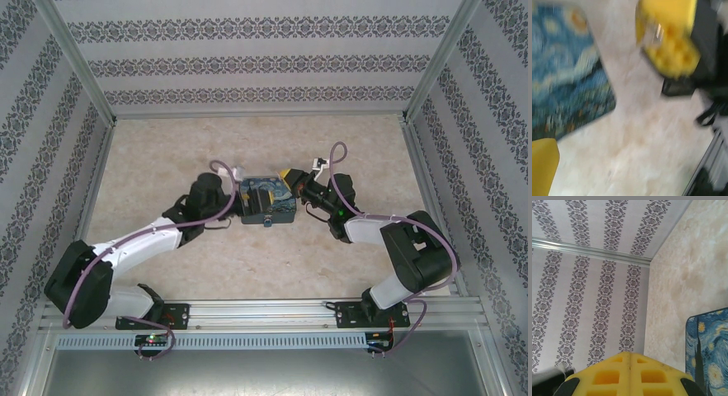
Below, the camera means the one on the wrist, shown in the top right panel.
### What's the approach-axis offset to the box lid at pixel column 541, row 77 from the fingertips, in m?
0.08 metres.

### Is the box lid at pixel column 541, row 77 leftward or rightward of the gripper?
Left.

